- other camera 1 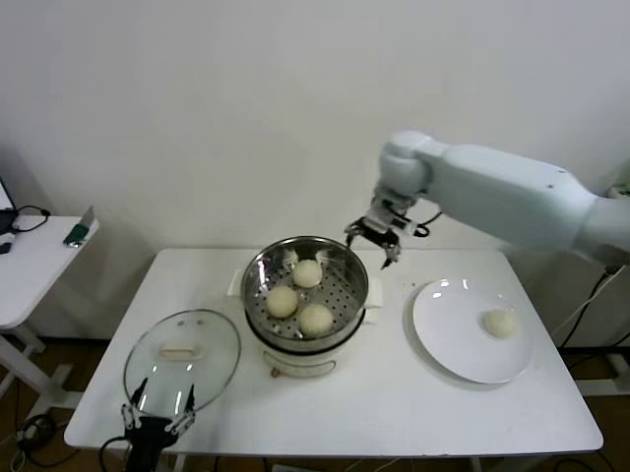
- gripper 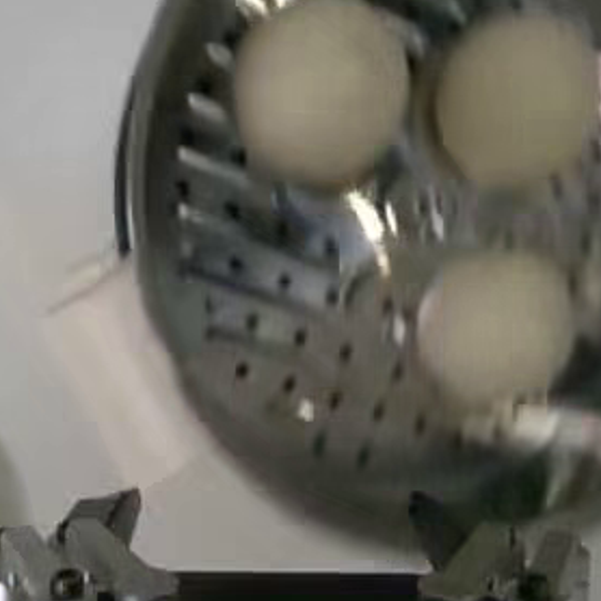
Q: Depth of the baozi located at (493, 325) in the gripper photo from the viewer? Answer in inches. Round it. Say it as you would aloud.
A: Thirteen inches
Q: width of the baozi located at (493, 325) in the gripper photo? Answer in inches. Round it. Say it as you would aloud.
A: Three inches
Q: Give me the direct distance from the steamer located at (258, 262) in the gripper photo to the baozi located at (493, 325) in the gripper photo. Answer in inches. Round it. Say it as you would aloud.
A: Four inches
